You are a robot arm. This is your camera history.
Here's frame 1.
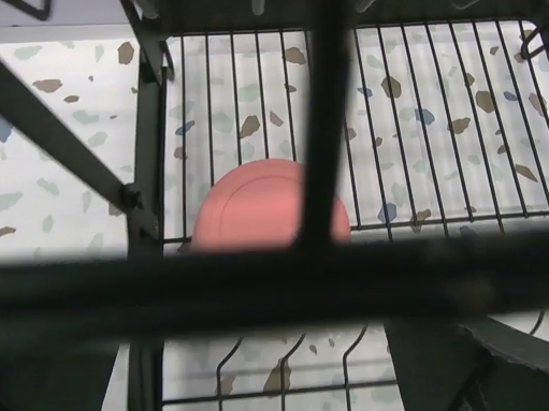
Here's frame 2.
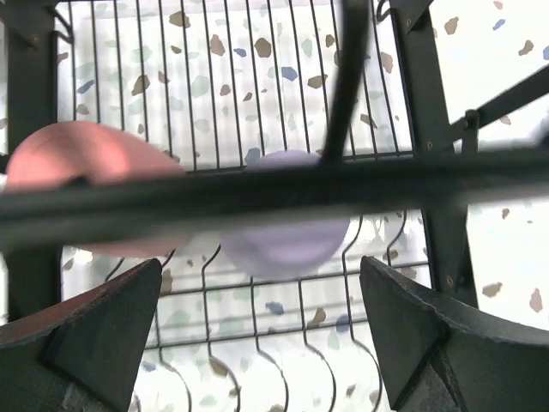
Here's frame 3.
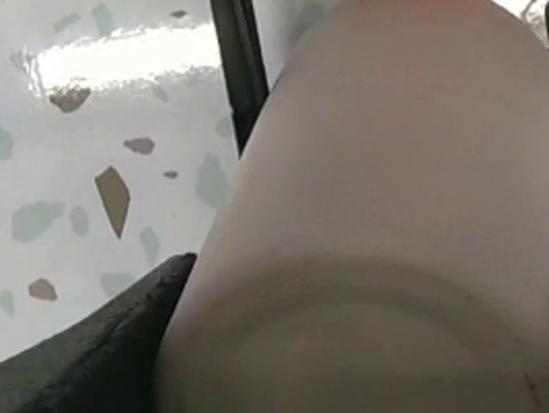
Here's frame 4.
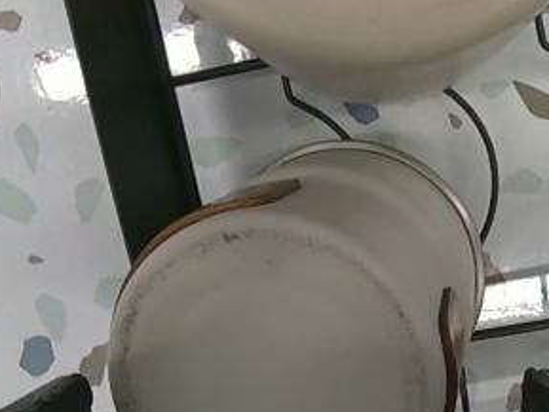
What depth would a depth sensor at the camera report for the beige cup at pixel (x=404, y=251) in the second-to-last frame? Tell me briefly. About 103 mm from the camera.
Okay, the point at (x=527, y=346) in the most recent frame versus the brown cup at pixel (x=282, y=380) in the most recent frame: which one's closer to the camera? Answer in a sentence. The brown cup at pixel (x=282, y=380) in the most recent frame is nearer.
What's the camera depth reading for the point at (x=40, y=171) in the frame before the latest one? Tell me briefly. Somewhere near 325 mm.
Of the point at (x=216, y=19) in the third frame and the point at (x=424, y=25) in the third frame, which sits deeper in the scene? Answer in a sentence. That would be the point at (x=216, y=19) in the third frame.
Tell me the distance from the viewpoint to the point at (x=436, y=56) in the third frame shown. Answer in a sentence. That's 143 mm.
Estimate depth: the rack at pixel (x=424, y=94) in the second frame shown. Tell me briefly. 247 mm or so.
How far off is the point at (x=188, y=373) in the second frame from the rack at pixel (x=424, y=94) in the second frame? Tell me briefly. 279 mm
